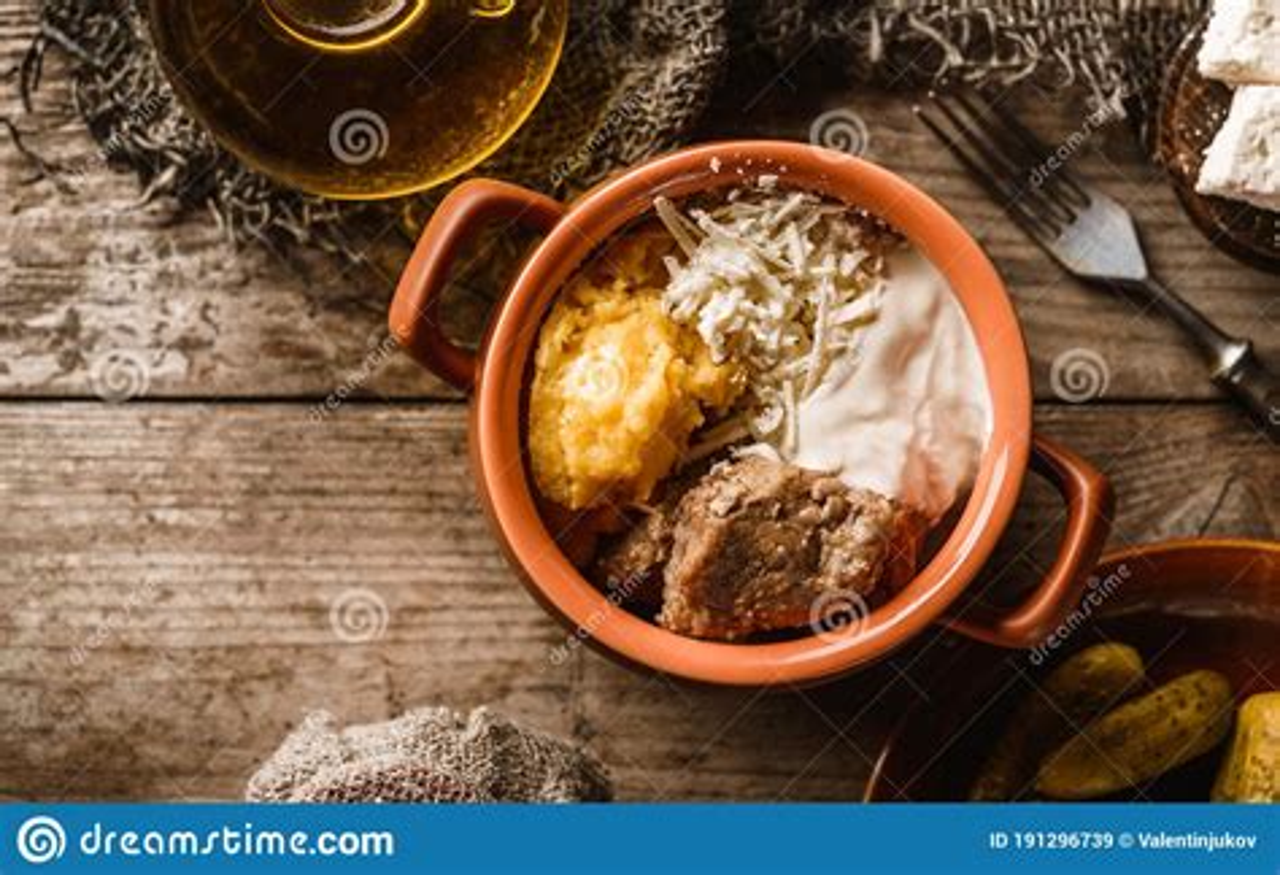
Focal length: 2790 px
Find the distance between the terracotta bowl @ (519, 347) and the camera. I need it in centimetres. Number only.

68.4

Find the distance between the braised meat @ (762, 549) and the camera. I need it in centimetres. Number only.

67.7

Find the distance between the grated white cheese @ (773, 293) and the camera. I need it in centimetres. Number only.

68.8

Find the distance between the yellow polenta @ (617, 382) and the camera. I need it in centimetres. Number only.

67.5

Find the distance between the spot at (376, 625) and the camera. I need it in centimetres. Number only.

75.2

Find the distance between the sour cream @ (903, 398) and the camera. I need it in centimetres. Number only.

68.4

